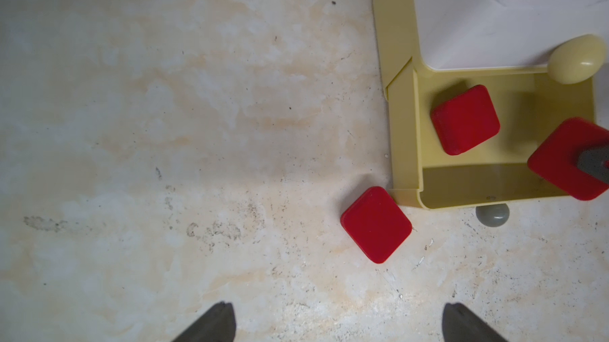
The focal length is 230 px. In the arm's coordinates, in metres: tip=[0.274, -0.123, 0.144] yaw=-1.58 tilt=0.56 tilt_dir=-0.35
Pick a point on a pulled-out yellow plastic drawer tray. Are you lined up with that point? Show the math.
Pulled-out yellow plastic drawer tray: at (403, 135)
Where the gripper would land: (304, 243)
Gap right in the picture ~ 0.087 m
Gap up in the picture ~ 0.096 m
Picture right, in the arm's axes = (cos(yaw), sin(yaw)) = (cos(-1.58), sin(-1.58)) = (-0.009, -1.000)
Picture up, in the arm's axes = (-sin(yaw), cos(yaw)) = (1.000, -0.009)
Move = gap right * picture right + gap up * picture up = 0.087 * (-0.009, -1.000) + 0.096 * (1.000, -0.009) = (0.095, -0.088) m
Target = tip + move = (0.274, -0.123) + (0.095, -0.088) = (0.369, -0.211) m
Distance to move = sqrt(0.095**2 + (-0.088)**2) = 0.129 m
Lined up (within 0.02 m)? 0.129 >= 0.02, so no
